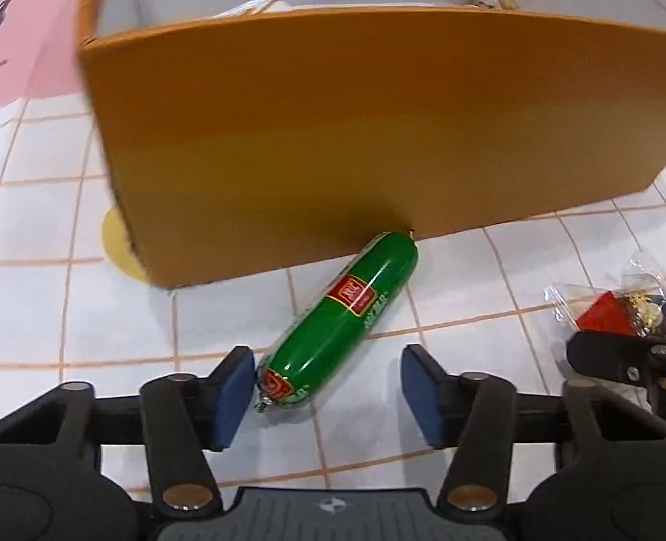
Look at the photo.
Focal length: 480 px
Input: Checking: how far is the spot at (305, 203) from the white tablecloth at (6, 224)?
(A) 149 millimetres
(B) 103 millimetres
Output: (A)
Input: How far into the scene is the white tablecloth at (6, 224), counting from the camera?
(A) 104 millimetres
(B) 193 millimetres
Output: (B)
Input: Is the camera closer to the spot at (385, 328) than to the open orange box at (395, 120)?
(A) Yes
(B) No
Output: (B)
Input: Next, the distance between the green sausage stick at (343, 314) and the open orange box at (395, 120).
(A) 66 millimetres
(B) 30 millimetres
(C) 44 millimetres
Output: (A)
